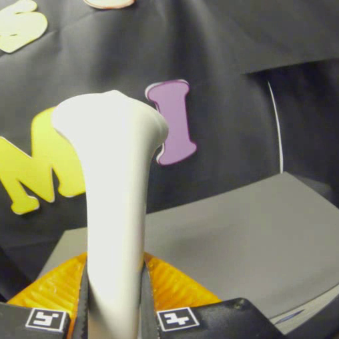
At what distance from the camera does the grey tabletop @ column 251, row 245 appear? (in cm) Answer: 26.8 cm
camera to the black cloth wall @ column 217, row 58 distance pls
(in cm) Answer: 55.8 cm
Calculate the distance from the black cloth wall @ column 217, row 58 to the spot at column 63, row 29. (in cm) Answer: 48.3 cm
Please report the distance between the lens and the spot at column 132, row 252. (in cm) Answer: 11.2 cm
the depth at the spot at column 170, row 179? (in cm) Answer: 67.8 cm
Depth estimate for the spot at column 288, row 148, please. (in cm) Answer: 63.6 cm
